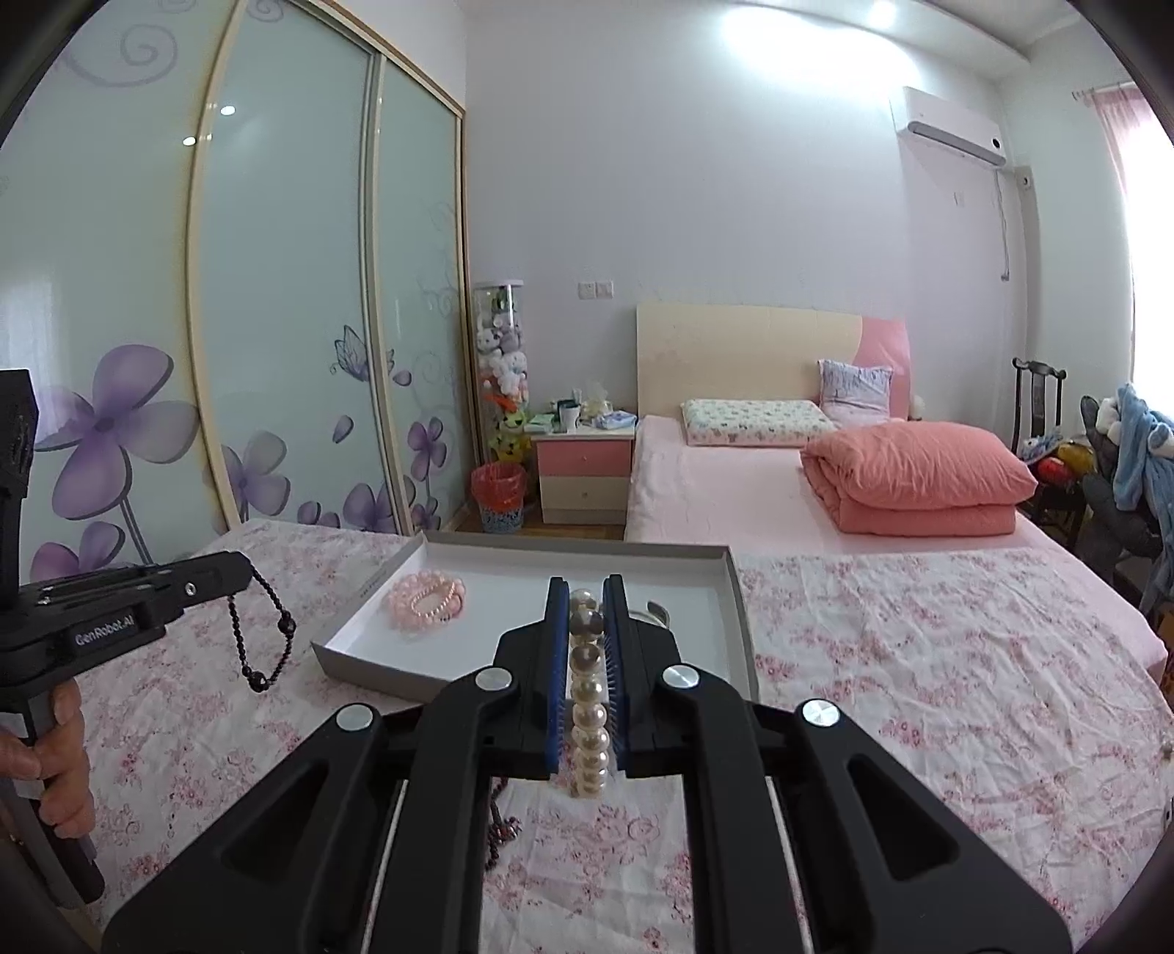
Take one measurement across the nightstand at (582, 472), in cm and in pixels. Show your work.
True size ~ 46.6 cm
Endpoints: (581, 523), (583, 425)
Apparent size = sqrt((583 - 581)**2 + (523 - 425)**2) = 98 px
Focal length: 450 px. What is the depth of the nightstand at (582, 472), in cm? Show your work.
Distance = focal length * true size / apparent size = 450 * 46.6 / 98 = 214.0 cm
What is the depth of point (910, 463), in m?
0.99
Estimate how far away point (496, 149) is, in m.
1.93
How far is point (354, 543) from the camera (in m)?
0.52
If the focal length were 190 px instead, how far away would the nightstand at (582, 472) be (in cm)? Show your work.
Distance = focal length * true size / apparent size = 190 * 46.6 / 98 = 90.3 cm
